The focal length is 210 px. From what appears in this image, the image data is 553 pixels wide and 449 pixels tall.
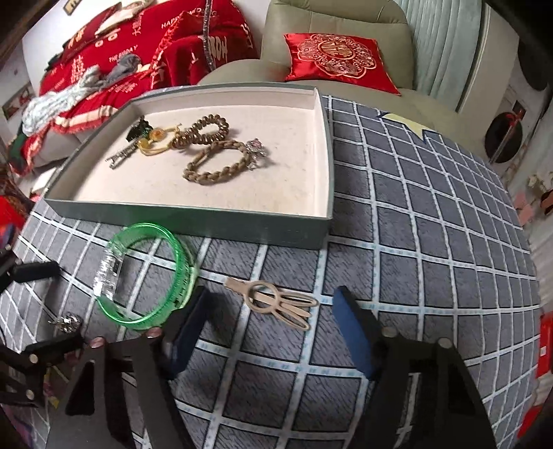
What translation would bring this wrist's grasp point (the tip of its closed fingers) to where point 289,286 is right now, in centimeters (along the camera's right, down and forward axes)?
(1.0, -0.5, -0.2)

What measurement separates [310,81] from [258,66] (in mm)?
194

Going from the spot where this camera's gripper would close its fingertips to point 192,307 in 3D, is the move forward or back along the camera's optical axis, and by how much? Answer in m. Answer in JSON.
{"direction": "back", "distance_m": 0.036}

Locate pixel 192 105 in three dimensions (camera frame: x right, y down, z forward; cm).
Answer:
(-11.2, -18.7, 24.9)

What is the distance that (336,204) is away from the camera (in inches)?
6.27

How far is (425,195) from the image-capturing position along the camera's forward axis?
0.169m

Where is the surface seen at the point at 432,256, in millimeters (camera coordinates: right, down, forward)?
(130, 17, 135)

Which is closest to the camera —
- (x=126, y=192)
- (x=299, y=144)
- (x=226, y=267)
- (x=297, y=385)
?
(x=297, y=385)

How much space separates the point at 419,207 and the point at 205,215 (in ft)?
0.594

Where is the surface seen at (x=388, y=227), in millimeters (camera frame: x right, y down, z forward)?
(93, -7, 149)

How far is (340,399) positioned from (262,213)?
115 mm

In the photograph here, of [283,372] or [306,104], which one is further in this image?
[306,104]

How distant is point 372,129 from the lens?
22.8 centimetres

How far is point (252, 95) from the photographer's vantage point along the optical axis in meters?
0.233

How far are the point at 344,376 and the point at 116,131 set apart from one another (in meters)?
0.384

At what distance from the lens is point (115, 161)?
0.184 meters

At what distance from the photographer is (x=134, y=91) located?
0.652 m

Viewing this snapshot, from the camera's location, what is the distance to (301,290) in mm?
125

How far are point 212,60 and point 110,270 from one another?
32.93 inches

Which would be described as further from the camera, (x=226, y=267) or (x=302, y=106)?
(x=302, y=106)

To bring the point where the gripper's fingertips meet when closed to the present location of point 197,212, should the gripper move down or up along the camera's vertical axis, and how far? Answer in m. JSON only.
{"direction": "up", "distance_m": 0.050}

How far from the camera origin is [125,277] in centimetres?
12.7

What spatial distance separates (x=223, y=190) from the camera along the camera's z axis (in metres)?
0.163

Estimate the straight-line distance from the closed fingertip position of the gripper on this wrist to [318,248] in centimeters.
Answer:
4.2

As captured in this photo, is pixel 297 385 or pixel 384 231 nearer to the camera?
pixel 297 385

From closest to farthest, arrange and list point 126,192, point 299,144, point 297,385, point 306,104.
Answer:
1. point 297,385
2. point 126,192
3. point 299,144
4. point 306,104
